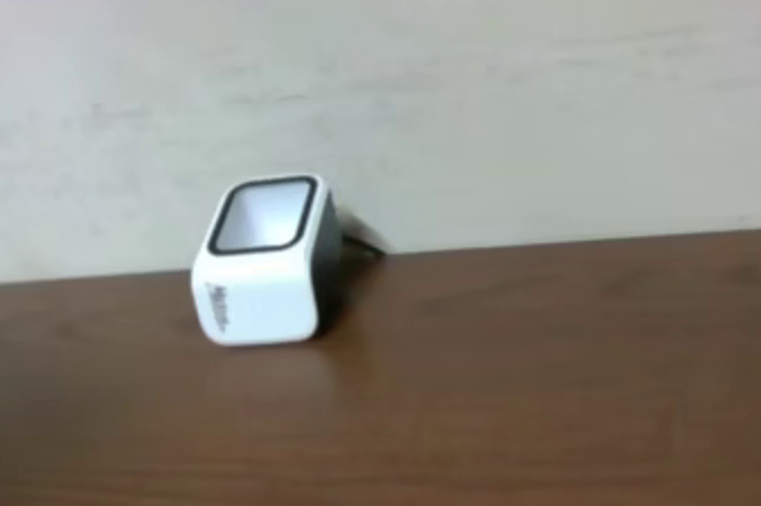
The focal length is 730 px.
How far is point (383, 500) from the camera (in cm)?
35.6
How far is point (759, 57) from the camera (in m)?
0.506
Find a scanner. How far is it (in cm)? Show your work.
Position in the image: (266, 257)
Edges: (194, 260), (338, 260)
Apparent size = 338 - 194 = 144 px
True size ≈ 10.0 cm
Distance from the camera = focal length * true size / apparent size = 730 * 10.0 / 144 = 50.7 cm
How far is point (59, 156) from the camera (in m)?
0.604
